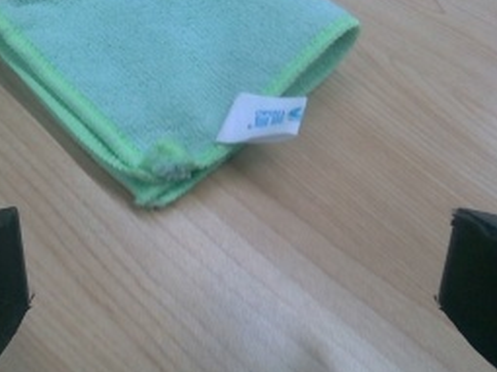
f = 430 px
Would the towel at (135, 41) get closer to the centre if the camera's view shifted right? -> no
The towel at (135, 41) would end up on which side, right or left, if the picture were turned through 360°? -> left
